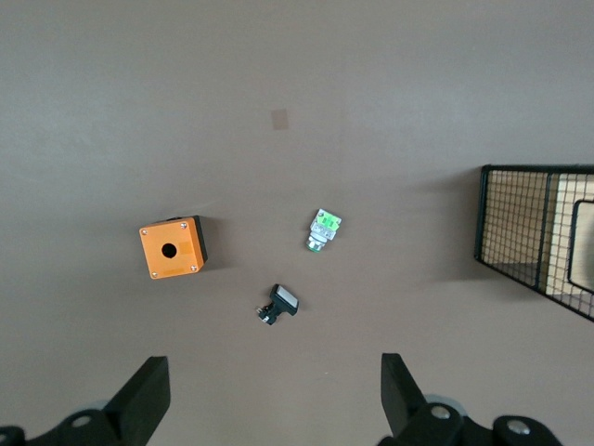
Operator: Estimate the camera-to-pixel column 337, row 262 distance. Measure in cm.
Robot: 59.2
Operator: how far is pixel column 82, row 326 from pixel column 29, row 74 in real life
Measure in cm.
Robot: 39.8
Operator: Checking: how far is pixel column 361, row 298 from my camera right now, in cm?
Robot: 60.5
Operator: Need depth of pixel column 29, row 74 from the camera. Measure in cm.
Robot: 52.2
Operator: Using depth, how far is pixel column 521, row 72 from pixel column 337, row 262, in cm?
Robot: 40.8
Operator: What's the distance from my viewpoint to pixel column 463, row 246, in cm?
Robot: 59.5
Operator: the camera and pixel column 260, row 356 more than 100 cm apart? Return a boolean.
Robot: false
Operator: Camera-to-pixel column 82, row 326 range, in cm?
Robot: 59.8
